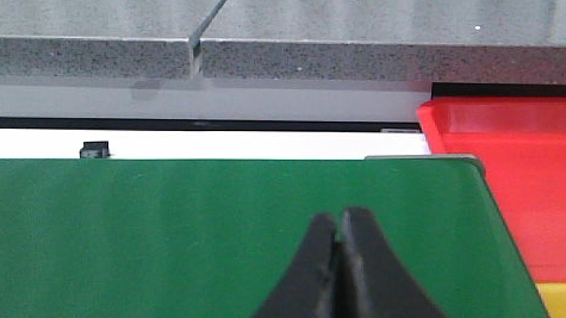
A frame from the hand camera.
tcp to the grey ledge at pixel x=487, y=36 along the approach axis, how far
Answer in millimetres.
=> About 413 millimetres
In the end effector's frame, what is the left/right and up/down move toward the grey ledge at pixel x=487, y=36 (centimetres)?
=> Right by 13.7 centimetres, down by 6.2 centimetres
